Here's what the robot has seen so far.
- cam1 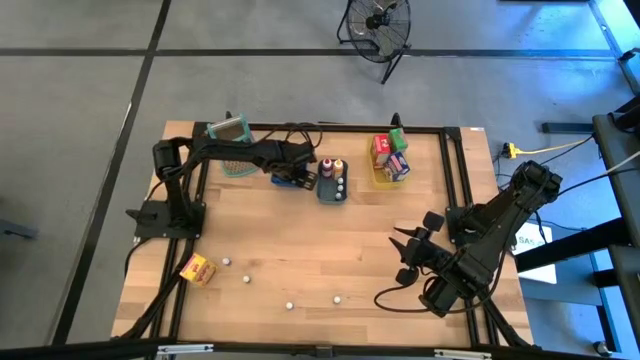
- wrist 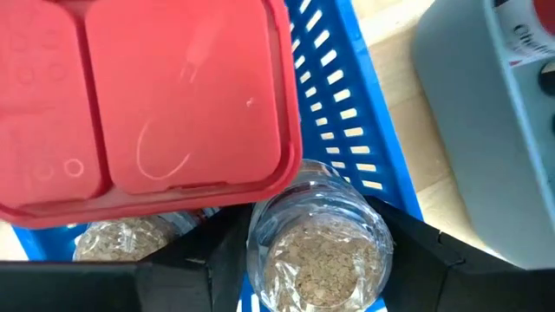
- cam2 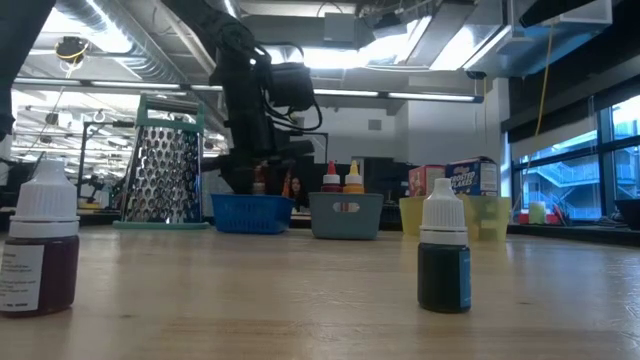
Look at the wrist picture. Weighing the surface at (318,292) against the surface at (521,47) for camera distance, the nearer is the surface at (318,292).
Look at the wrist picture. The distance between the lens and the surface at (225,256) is 2.7 inches.
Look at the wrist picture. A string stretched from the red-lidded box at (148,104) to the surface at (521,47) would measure 4.7 inches.
